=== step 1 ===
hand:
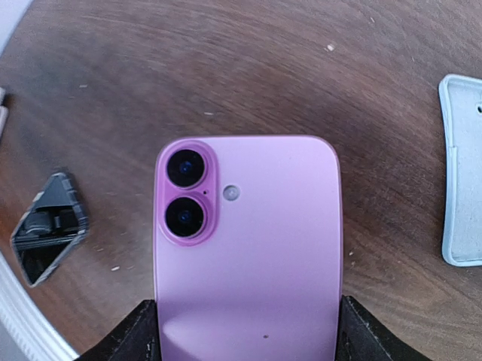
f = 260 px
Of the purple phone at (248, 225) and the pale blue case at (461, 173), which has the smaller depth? The purple phone.
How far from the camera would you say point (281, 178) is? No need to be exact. 9 cm.
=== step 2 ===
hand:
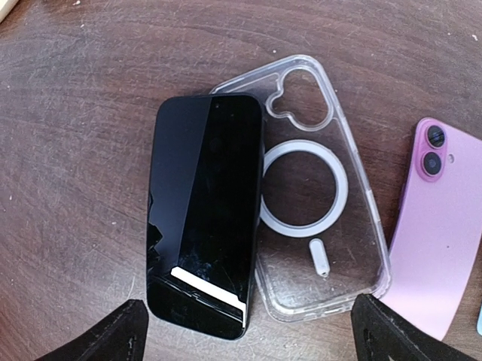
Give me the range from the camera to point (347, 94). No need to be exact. 15 cm.
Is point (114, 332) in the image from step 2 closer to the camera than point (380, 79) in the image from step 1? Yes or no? Yes.
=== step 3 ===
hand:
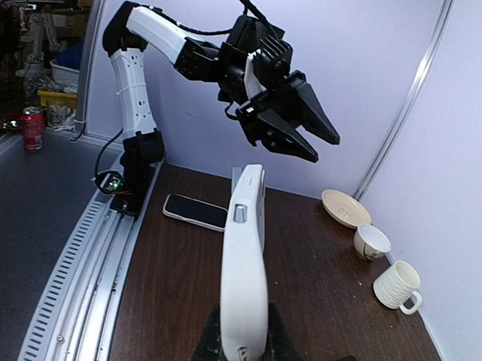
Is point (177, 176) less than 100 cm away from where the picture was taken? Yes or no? Yes.
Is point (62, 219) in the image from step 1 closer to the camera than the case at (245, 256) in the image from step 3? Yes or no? No.
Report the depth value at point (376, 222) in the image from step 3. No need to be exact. 82 cm.
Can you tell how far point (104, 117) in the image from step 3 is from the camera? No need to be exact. 69 cm.
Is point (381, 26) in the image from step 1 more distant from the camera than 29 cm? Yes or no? No.
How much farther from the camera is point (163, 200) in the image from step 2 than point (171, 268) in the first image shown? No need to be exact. 6 cm.
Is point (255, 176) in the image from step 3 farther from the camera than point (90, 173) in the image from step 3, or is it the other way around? Point (90, 173) in the image from step 3.
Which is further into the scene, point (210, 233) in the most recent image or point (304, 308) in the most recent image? Point (210, 233) in the most recent image.
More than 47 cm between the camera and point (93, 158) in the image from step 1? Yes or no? No.
